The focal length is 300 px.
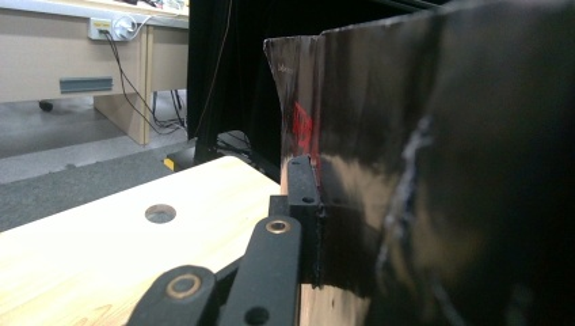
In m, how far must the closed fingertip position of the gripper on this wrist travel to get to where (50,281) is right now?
0.41

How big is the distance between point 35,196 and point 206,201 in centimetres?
111.8

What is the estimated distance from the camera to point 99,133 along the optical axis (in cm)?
172.1

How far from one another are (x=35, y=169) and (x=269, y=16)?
1.33 meters

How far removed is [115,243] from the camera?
42.4cm

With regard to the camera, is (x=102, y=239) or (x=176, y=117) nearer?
(x=102, y=239)

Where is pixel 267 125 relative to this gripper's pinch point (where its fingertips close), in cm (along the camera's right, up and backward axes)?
(-12.5, 22.2, -157.5)

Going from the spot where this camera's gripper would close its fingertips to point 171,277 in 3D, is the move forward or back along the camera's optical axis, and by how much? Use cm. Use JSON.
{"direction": "back", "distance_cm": 5.5}

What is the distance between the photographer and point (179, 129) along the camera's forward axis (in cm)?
200.4

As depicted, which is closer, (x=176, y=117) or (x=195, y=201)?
(x=195, y=201)

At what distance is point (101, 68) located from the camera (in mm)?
1356

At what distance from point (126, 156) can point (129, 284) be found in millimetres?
1415

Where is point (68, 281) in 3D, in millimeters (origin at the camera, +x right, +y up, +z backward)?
(-271, -147, -361)

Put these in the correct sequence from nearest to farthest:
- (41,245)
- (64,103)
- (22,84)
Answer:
(41,245) → (22,84) → (64,103)

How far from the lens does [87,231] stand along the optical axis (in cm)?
42.8

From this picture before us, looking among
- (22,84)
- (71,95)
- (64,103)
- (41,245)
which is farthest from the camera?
(64,103)

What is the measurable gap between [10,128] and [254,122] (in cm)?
128.7

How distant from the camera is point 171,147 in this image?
180.5cm

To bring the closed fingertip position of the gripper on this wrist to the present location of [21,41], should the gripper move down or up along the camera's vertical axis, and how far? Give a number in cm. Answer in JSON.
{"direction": "up", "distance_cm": 46.6}

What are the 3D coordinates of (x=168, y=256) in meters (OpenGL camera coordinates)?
(-0.174, -0.136, -0.429)

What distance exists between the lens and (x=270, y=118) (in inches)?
65.46

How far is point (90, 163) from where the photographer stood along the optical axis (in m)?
1.47

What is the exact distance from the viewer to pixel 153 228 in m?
0.47

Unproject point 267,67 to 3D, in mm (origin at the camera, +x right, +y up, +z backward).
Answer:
(-109, 516, -1584)

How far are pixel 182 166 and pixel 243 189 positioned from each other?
1.17 metres

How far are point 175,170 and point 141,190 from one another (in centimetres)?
114.3
